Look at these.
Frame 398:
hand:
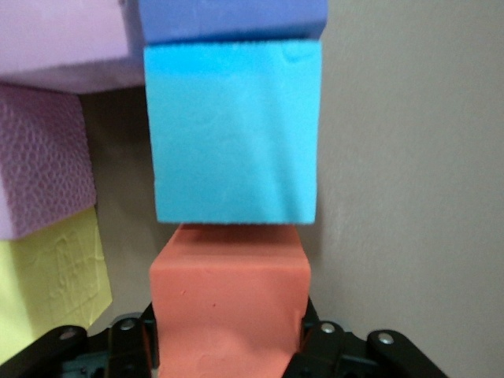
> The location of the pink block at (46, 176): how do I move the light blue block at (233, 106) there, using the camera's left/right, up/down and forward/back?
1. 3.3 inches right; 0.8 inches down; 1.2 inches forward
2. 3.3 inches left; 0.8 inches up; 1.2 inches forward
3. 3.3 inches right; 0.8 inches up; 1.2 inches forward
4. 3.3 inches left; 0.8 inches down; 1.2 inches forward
4. 3.3 inches left; 0.8 inches down; 1.2 inches forward
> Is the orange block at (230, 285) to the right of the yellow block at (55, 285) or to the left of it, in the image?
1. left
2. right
2. right
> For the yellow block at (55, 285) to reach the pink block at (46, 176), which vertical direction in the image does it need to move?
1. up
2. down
1. up
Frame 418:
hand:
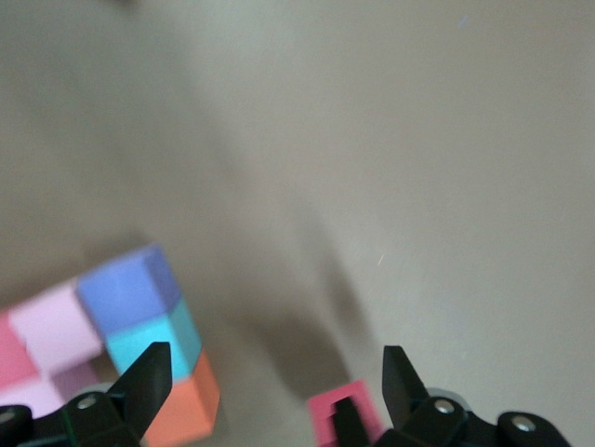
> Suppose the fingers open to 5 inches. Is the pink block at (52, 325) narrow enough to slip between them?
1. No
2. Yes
2. Yes
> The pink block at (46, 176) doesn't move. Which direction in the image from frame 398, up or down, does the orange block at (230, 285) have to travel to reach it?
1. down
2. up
2. up
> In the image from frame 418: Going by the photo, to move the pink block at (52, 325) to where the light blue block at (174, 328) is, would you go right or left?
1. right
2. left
1. right
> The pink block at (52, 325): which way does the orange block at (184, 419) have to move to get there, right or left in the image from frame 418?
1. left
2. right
1. left
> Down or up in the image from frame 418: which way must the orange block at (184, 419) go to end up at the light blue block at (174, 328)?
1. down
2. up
2. up
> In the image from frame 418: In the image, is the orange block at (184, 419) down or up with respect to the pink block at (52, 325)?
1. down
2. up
1. down
